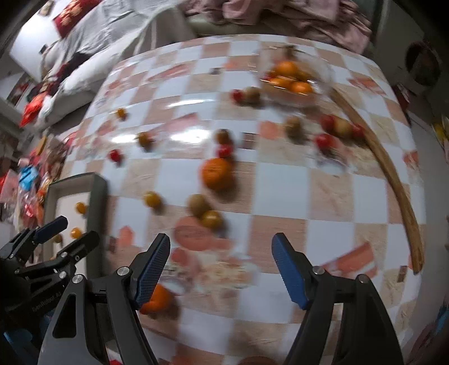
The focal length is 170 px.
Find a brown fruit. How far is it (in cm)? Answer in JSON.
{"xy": [198, 205], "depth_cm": 18.3}
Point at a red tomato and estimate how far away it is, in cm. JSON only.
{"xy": [323, 141], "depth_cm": 17.8}
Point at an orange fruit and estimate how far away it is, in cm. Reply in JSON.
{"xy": [300, 88], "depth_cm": 18.7}
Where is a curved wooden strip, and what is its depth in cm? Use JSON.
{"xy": [348, 109], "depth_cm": 18.9}
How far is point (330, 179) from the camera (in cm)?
18.0
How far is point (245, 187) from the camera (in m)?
0.20
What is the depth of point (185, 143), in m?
0.23
